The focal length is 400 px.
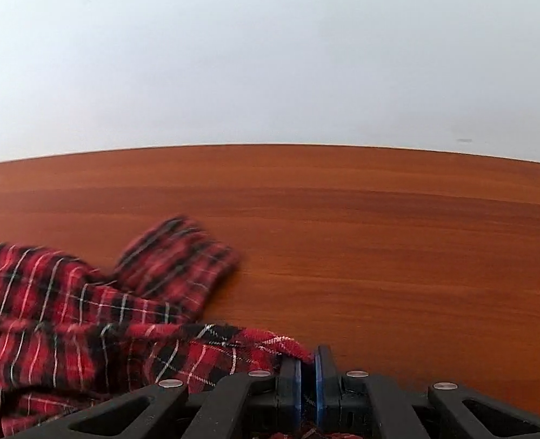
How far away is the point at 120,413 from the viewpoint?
0.230 feet

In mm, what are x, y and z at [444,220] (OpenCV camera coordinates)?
(161, -1, 354)

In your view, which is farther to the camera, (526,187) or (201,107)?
(201,107)

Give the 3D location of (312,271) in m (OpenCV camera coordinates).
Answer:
(0.035, 0.042, 0.331)

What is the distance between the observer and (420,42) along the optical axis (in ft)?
1.497

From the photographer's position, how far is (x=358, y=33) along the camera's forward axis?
0.472m

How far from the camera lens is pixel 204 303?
0.320m

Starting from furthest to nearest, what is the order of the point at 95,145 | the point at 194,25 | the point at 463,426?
the point at 95,145, the point at 194,25, the point at 463,426

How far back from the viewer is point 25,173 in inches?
23.15

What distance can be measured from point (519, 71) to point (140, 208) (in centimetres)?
49.7

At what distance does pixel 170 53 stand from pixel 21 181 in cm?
30.5

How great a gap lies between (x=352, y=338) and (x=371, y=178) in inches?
7.81

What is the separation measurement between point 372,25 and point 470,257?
0.317m

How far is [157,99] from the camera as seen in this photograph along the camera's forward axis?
60.2 cm

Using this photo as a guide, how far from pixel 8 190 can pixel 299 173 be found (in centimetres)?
46.2

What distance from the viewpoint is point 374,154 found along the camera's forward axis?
452mm

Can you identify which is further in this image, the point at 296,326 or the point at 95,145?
the point at 95,145

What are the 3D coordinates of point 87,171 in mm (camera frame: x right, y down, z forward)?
(-260, -73, 537)

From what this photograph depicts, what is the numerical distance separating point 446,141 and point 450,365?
14.70 inches

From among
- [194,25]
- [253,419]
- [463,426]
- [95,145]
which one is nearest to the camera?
[463,426]

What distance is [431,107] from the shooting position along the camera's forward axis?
503 millimetres

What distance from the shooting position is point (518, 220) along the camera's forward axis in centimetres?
34.0

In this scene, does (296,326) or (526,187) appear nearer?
(296,326)
